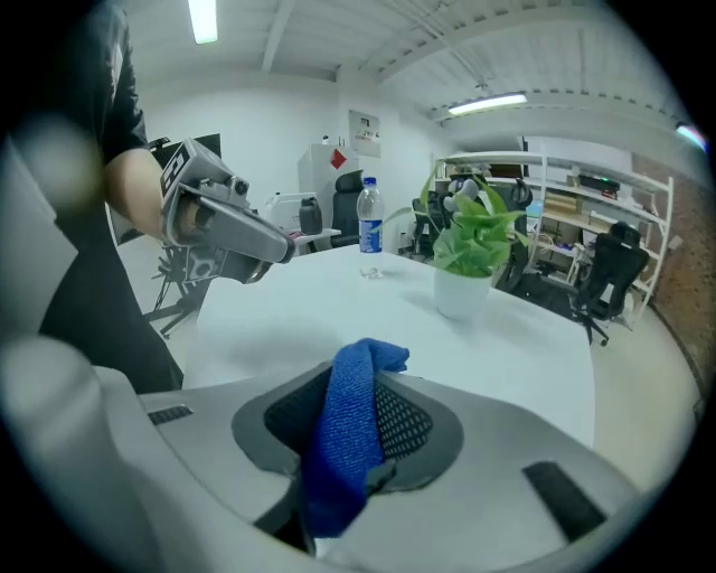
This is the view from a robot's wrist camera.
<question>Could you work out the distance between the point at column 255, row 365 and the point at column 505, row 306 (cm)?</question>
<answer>Roughly 44.9 centimetres in a straight line.</answer>
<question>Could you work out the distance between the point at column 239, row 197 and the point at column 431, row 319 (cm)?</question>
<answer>Roughly 33.0 centimetres in a straight line.</answer>
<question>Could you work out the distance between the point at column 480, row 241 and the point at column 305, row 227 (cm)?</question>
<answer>Roughly 93.8 centimetres in a straight line.</answer>
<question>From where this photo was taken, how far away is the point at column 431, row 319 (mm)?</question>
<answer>Somewhere near 265 millimetres.</answer>
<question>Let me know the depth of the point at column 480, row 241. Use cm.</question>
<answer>18.1 centimetres from the camera.</answer>
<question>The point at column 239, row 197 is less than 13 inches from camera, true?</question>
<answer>yes</answer>
